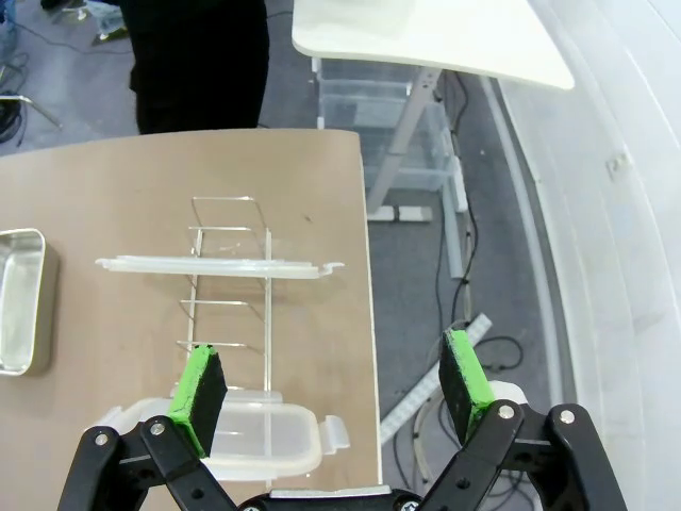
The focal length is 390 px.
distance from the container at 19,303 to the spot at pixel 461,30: 902 millimeters
